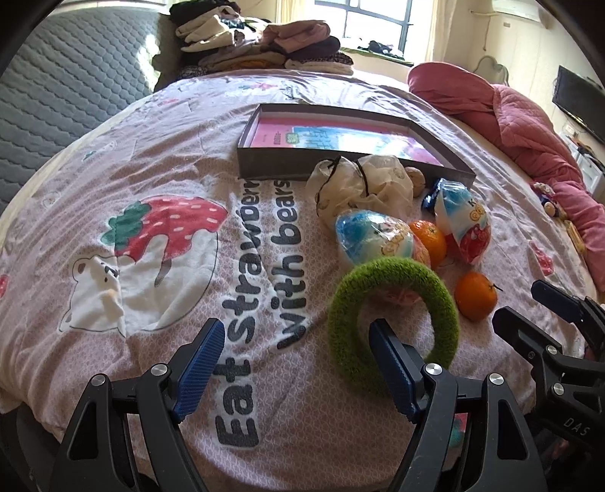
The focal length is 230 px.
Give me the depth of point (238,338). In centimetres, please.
Roughly 12 cm from the viewpoint.
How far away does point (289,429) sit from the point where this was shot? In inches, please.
4 in, roughly.
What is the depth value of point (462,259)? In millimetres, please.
Roughly 159 mm from the viewpoint.
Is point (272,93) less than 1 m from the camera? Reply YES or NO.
YES
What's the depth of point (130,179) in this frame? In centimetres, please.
23 cm from the camera.
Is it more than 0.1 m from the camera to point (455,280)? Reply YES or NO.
YES
